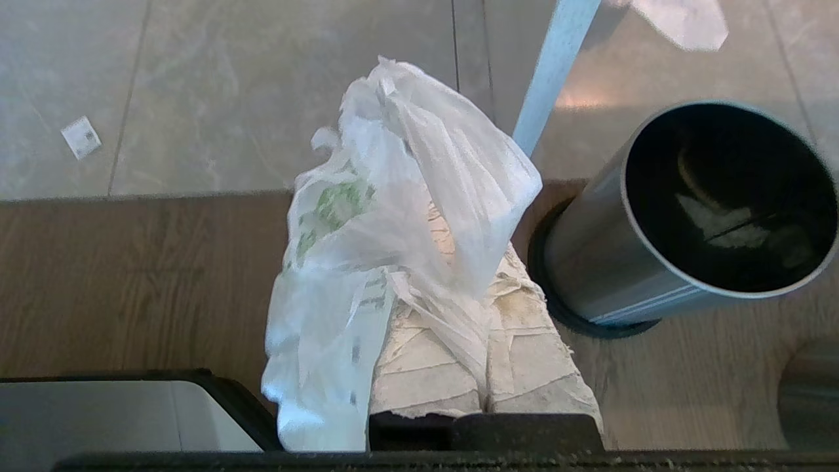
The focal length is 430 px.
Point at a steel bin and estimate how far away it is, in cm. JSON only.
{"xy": [589, 262], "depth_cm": 49.7}
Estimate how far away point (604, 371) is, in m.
0.63
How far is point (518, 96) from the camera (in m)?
0.56
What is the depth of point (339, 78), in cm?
78.2
